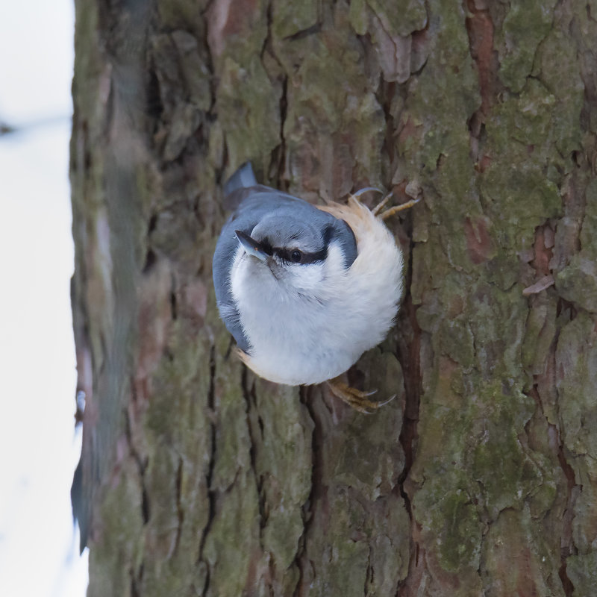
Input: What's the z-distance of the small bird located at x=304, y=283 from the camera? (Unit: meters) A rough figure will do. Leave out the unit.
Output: 0.27
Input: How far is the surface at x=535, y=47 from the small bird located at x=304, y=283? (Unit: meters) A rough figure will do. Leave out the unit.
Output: 0.10
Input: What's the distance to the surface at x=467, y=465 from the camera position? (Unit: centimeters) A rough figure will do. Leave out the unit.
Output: 27
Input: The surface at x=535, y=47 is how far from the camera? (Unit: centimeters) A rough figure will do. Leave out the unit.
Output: 26
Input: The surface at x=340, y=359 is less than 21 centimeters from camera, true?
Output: No.
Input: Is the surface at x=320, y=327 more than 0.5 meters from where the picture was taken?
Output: No.
